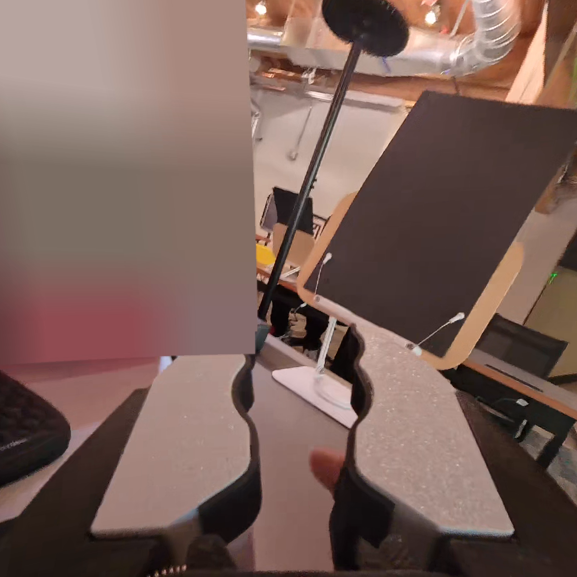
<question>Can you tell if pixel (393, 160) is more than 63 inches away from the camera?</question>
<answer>no</answer>
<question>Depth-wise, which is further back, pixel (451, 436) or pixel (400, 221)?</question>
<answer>pixel (400, 221)</answer>
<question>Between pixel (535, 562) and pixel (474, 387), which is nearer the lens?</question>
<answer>pixel (535, 562)</answer>
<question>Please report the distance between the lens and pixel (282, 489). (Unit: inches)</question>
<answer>14.5 inches</answer>
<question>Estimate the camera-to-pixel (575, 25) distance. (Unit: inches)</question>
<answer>99.3 inches</answer>
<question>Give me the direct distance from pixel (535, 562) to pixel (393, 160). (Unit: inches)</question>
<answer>29.2 inches</answer>
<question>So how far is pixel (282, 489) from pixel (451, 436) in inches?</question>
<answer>13.8 inches</answer>
